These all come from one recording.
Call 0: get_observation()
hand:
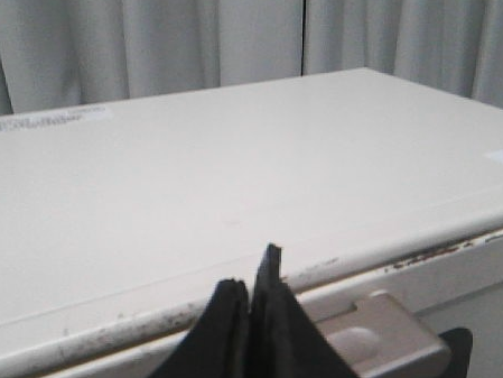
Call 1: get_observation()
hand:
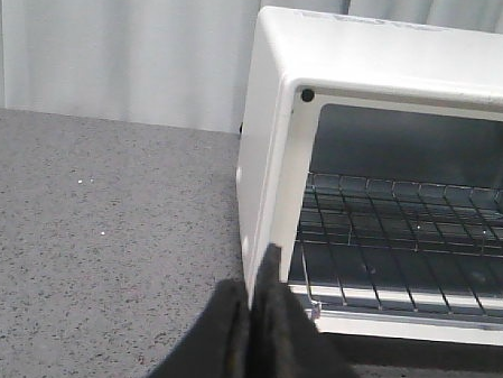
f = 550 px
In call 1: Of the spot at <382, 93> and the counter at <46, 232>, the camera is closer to the spot at <382, 93>.
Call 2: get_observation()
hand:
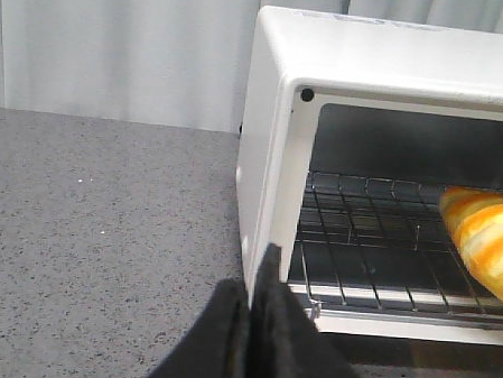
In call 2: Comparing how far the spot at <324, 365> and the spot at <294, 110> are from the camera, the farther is the spot at <294, 110>.
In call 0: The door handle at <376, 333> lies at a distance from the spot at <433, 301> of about fifty millimetres.
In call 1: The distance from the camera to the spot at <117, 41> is six hundred ninety-three millimetres.
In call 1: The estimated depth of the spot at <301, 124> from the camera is three hundred twenty-nine millimetres.
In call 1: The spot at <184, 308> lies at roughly four hundred twenty-five millimetres from the camera.
